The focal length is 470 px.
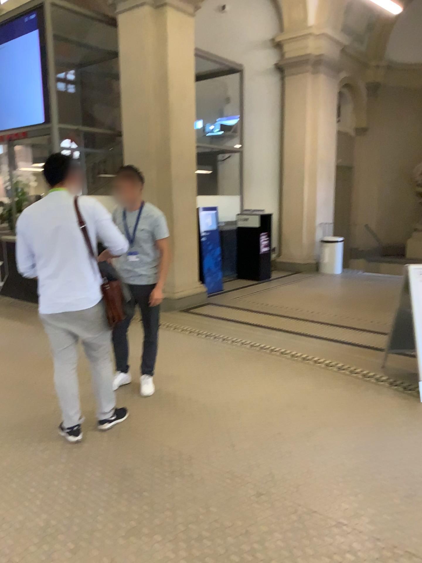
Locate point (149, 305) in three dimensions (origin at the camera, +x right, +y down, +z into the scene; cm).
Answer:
(-48, 20, 361)

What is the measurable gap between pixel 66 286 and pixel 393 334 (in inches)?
121

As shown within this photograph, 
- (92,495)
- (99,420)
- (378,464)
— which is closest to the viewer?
(92,495)

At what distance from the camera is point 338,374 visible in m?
4.07

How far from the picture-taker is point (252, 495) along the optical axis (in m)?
2.44

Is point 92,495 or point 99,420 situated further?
point 99,420

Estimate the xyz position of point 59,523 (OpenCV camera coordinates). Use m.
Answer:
(-0.73, 1.17, 2.23)

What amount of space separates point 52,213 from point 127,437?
58.7 inches

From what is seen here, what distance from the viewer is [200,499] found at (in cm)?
240

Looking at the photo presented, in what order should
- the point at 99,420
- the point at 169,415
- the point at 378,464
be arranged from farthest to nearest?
the point at 169,415 → the point at 99,420 → the point at 378,464

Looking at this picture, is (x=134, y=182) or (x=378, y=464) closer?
(x=378, y=464)

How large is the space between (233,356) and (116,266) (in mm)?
1720

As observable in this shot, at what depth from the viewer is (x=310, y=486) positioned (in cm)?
251

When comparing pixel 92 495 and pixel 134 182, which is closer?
pixel 92 495

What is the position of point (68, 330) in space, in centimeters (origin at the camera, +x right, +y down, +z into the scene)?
(-88, 31, 287)

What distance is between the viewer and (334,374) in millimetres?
4074

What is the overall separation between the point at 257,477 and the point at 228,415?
30.0 inches

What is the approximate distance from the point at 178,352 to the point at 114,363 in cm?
84

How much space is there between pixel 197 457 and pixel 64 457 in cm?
81

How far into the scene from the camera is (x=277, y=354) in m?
4.55

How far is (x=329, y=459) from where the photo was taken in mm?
2756

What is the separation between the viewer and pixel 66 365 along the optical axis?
2961 mm

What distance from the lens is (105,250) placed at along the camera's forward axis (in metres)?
2.89
